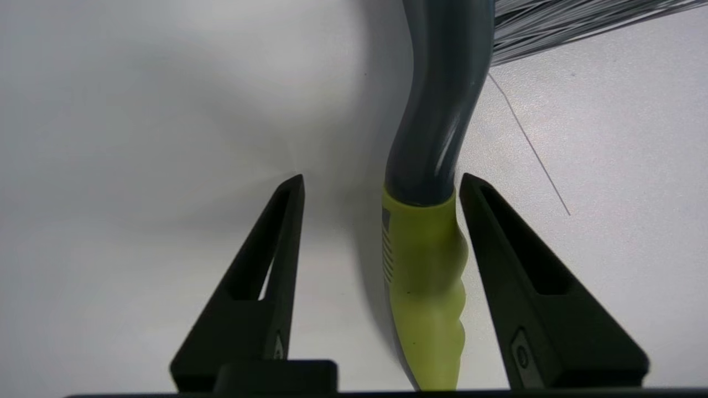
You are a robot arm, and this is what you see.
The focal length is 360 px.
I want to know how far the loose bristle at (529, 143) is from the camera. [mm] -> about 127 millimetres
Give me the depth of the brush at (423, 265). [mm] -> about 117 millimetres
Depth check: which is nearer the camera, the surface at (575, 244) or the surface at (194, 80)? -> the surface at (194, 80)
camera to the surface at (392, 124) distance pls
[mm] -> about 123 millimetres
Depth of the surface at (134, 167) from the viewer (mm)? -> about 126 millimetres
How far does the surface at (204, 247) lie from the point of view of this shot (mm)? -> about 141 millimetres
